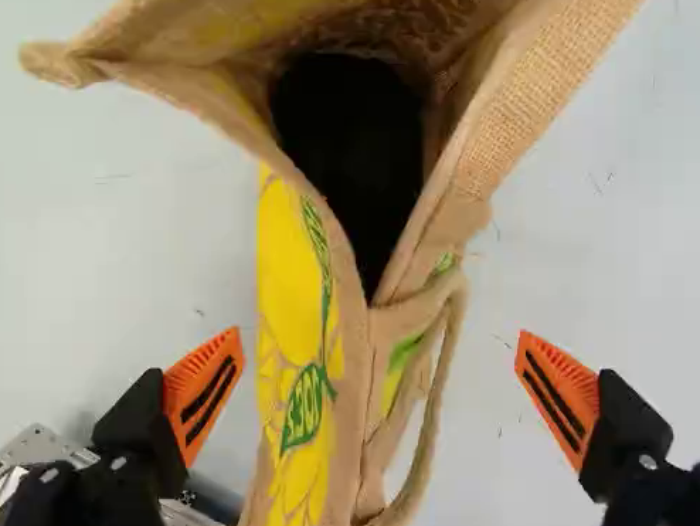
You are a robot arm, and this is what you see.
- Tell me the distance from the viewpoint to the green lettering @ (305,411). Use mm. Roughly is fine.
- 291 millimeters.
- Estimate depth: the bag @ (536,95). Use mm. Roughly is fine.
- Approximately 109 millimeters.
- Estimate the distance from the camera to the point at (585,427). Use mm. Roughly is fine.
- Roughly 112 millimeters from the viewpoint.
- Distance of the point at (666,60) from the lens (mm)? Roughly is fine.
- About 364 millimeters.
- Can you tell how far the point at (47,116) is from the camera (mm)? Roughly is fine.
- Somewhere near 422 millimeters.
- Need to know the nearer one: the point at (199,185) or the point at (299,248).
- The point at (299,248) is closer.
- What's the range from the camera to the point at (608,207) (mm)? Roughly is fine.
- It's roughly 411 millimeters from the lens.
